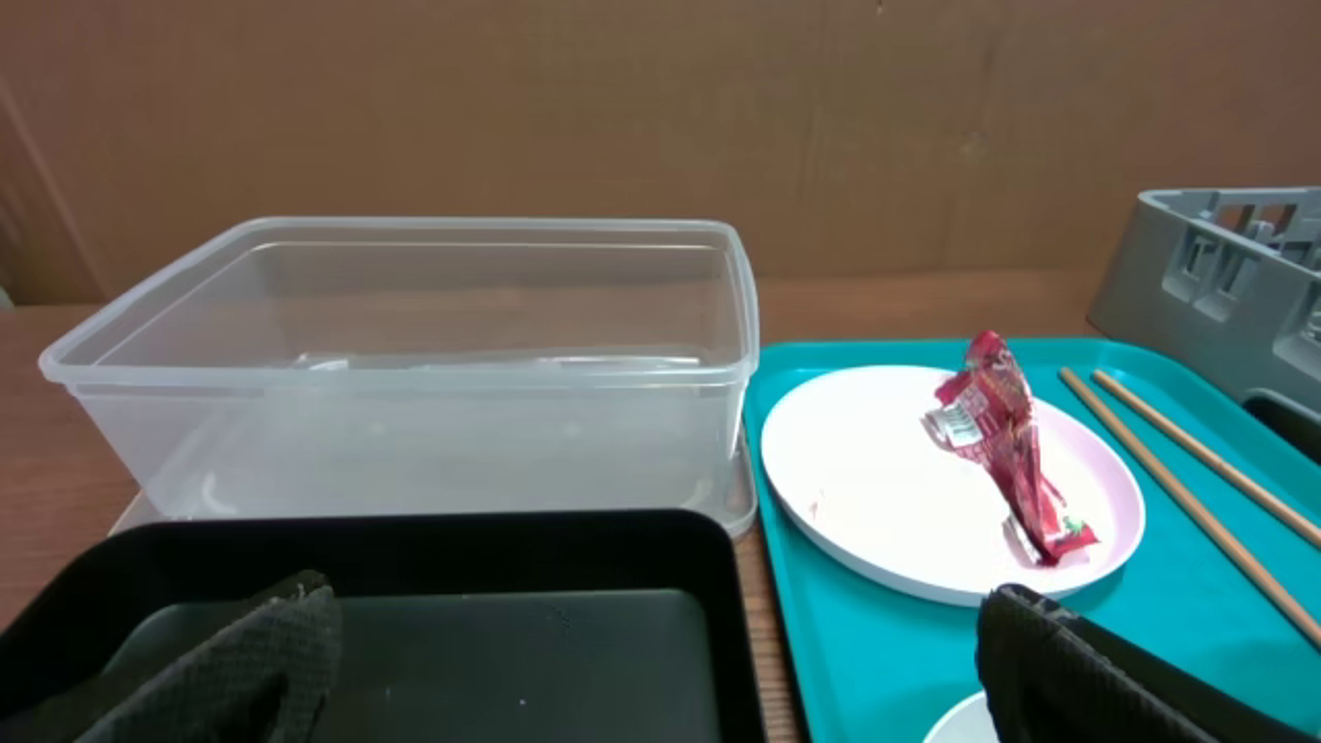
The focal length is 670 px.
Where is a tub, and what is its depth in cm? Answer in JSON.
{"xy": [415, 353], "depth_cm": 47.1}
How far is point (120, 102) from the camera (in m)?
0.522
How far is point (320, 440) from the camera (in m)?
0.299
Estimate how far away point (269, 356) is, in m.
0.444
